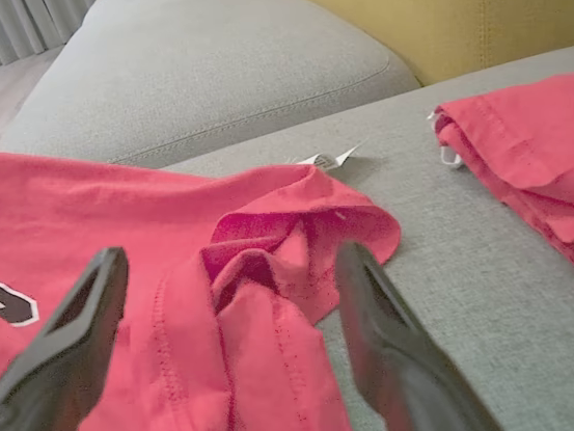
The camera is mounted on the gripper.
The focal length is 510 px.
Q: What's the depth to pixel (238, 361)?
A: I'd estimate 17.8 cm.
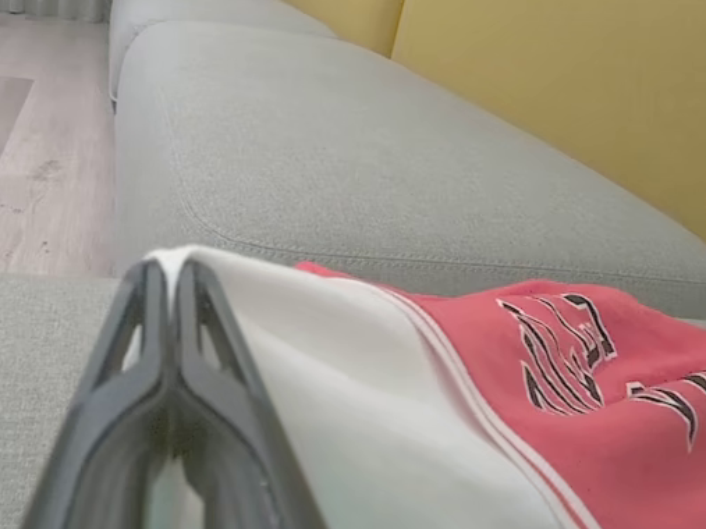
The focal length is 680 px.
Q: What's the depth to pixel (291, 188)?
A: I'd estimate 60.9 cm.
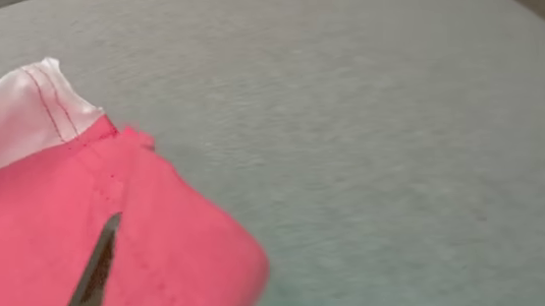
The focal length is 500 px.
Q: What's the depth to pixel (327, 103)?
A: I'd estimate 21.4 cm.
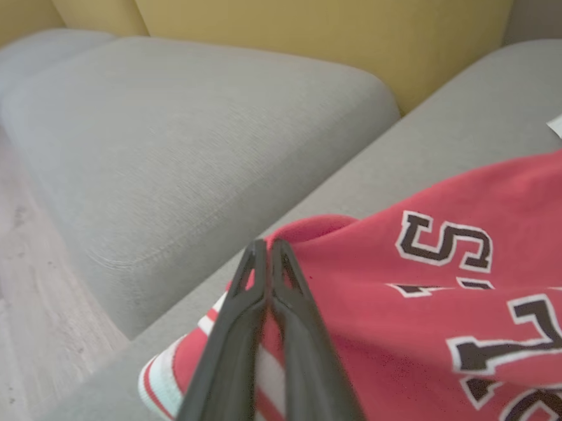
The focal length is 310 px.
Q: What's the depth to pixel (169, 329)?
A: I'd estimate 23.5 cm.
